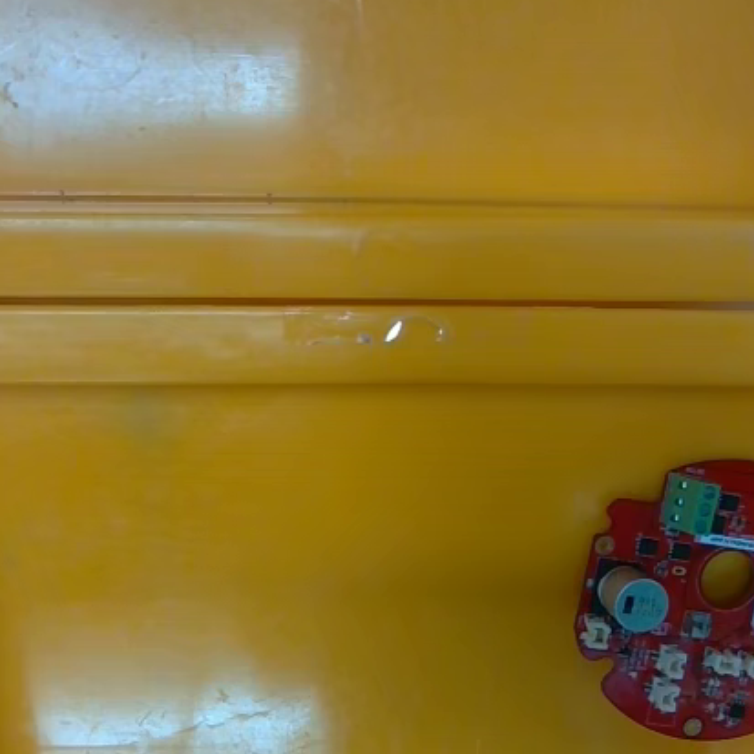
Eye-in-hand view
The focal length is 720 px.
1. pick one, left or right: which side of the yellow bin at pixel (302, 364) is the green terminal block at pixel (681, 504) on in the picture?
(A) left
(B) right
B
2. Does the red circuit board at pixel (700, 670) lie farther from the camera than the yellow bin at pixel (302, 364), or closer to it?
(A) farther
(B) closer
A
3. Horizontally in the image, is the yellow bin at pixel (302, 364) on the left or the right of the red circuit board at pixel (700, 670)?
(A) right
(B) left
B
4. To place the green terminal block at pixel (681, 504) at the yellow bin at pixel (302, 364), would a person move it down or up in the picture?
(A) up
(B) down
A
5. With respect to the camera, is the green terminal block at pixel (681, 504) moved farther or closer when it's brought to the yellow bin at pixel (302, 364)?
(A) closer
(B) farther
A
